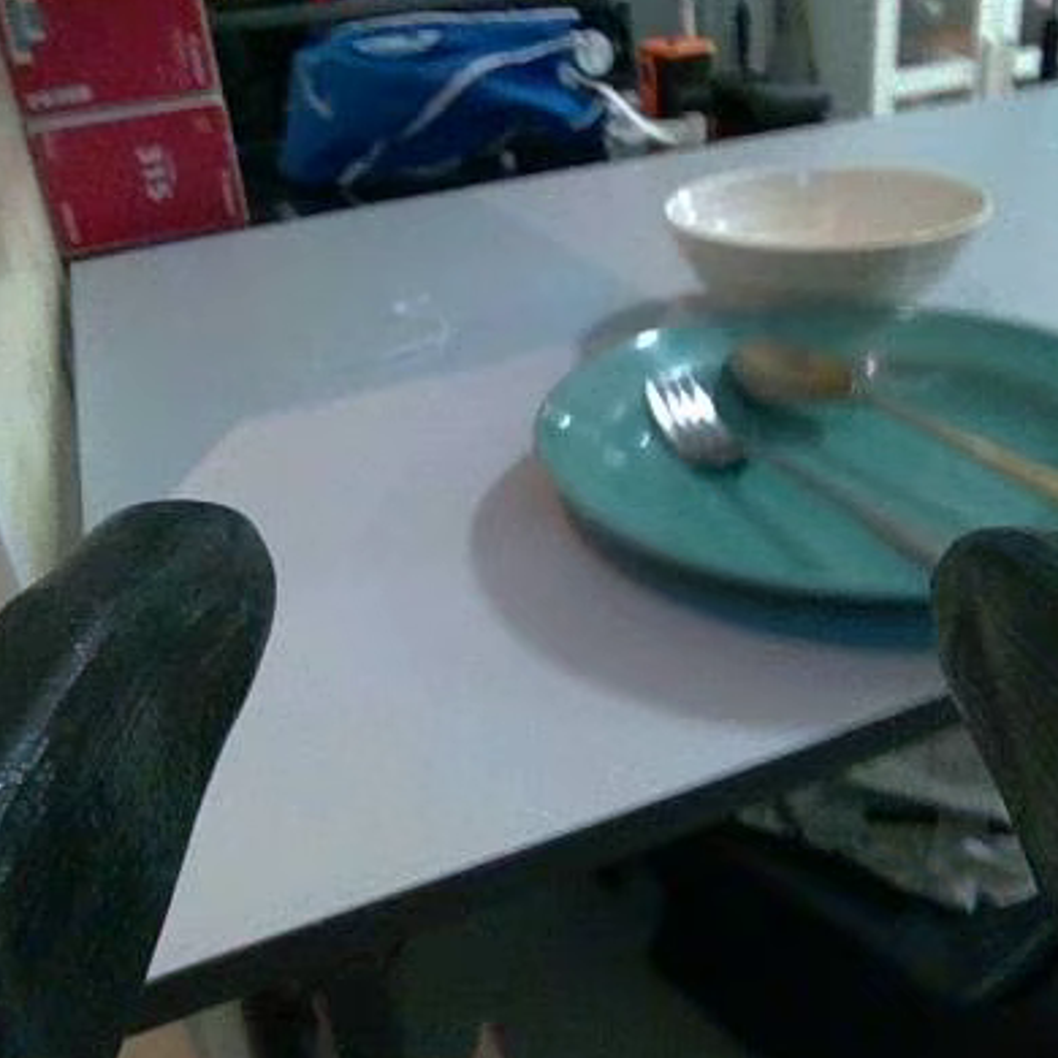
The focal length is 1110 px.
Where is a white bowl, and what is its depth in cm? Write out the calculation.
Pixel: (880, 256)
Opposite edges: (676, 237), (967, 237)
Size in the image = 967 - 676 = 291 px
Physical size ≈ 12.1 cm
Distance = focal length · physical size / size in the image = 1110 · 12.1 / 291 = 46.2 cm
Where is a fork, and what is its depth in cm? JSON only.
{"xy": [682, 410], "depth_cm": 42.2}
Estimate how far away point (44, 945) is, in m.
0.063
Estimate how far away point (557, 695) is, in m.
0.310
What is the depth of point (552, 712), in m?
0.305
